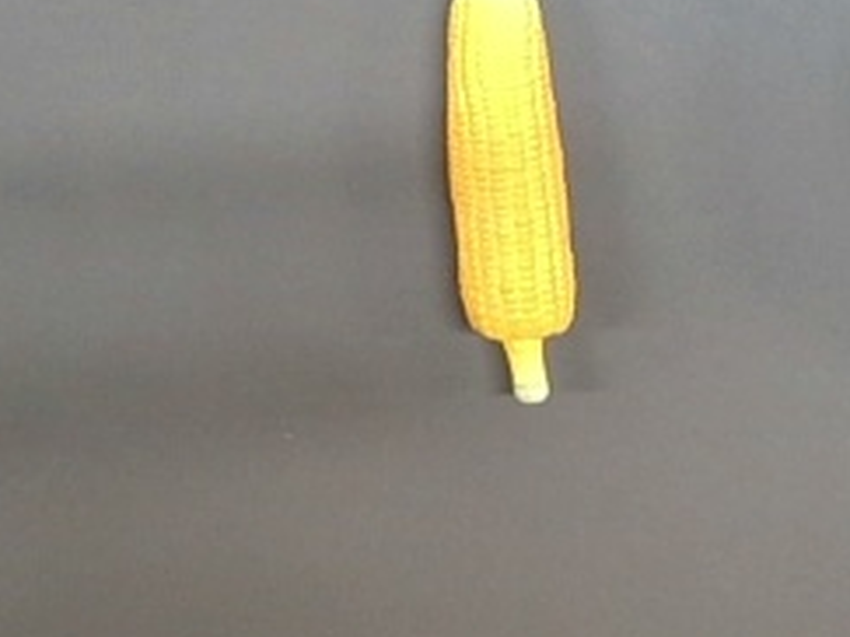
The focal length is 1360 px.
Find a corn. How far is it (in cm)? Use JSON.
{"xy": [508, 152], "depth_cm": 55.5}
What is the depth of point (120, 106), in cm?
59.4
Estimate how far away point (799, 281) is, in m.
0.597
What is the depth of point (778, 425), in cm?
61.0
